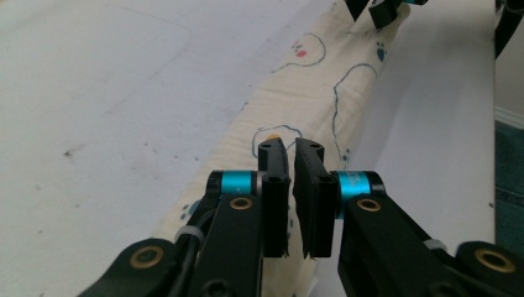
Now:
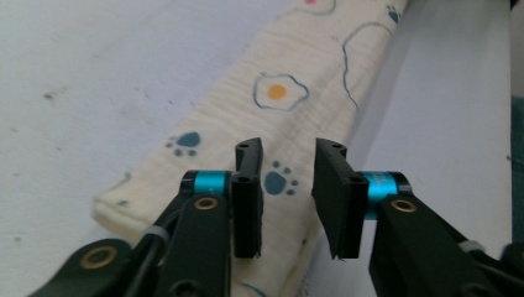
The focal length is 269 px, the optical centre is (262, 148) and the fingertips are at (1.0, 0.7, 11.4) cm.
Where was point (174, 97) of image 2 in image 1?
[180, 151]
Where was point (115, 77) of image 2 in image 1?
[126, 133]
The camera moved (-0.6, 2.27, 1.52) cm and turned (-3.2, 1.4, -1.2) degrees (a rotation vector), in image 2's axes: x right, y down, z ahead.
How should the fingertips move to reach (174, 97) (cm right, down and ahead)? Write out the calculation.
Match in image 1: (180, 151)
Lens distortion: small
Without the rotation = (180, 151) rotated by (3.2, -1.4, 1.2) degrees = (173, 134)
Parallax in y = 134 - 97 = 37 px
Pixels from centre = 134 - 148 = -14 px
Depth = (focal length × move down - pixels from centre × move ahead) / parallax = (269 × 2.27 - (-14) × 1.52) / 37 = (610.63 - (-21.28)) / 37 = 631.91 / 37 = 17.1 cm
Right of the camera = (x - centre x) × depth / focal length = (174 - 262) × 17.1 / 269 = -5.6 cm
Down from the camera = (y - centre y) × depth / focal length = (97 - 148) × 17.1 / 269 = -3.2 cm
From the fingertips = (right, down, depth) - fingertips = (-5.6, -3.2, 17.1) - (1.0, 0.7, 11.4) = (-6.6, -3.9, 5.7) cm
Between the fingers? no
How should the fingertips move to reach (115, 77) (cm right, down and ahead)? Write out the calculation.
Match in image 1: (126, 133)
Lens distortion: small
Without the rotation = (126, 133) rotated by (3.2, -1.4, 1.2) degrees = (117, 115)
Parallax in y = 115 - 77 = 38 px
Pixels from centre = 115 - 148 = -33 px
Depth = (focal length × move down - pixels from centre × move ahead) / parallax = (269 × 2.27 - (-33) × 1.52) / 38 = (610.63 - (-50.16)) / 38 = 660.79 / 38 = 17.4 cm
Right of the camera = (x - centre x) × depth / focal length = (115 - 262) × 17.4 / 269 = -9.5 cm
Down from the camera = (y - centre y) × depth / focal length = (77 - 148) × 17.4 / 269 = -4.6 cm
From the fingertips = (right, down, depth) - fingertips = (-9.5, -4.6, 17.4) - (1.0, 0.7, 11.4) = (-10.5, -5.3, 6.0) cm
Between the fingers? no
